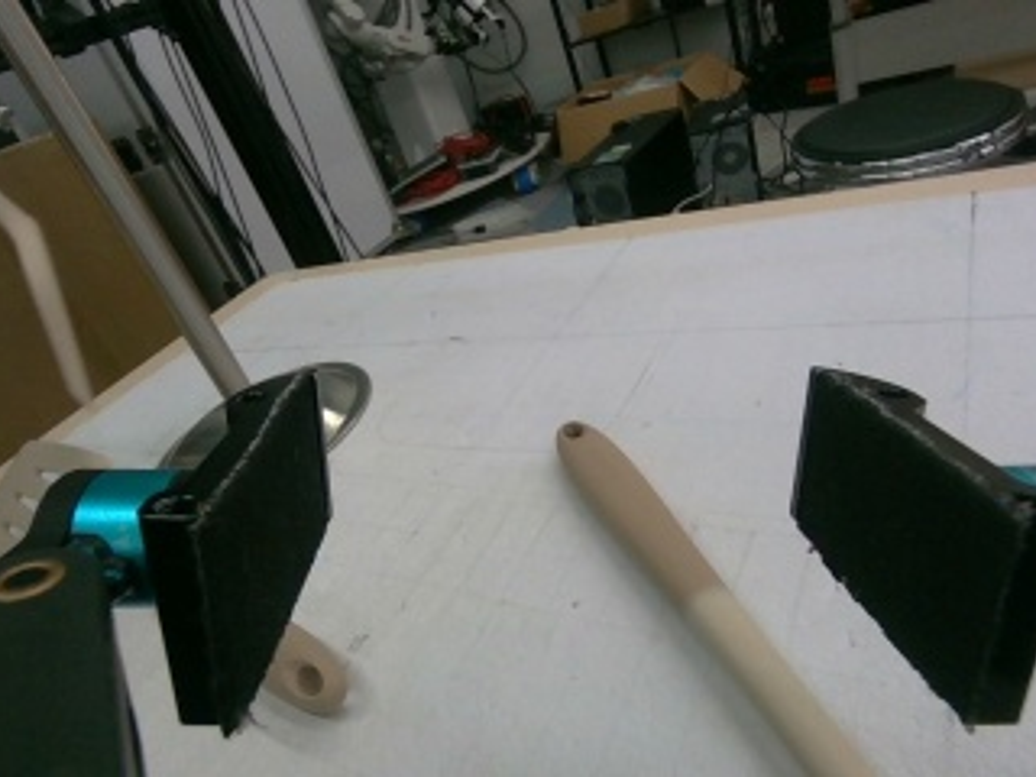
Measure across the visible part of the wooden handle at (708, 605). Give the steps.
Real span ~ 1.5 cm
Edges: (689, 621), (730, 589)
Span in the image = sqrt((730 - 689)**2 + (621 - 589)**2) = 52 px
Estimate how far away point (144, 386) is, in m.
0.59
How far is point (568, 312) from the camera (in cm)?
42.9
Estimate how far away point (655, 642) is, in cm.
21.6
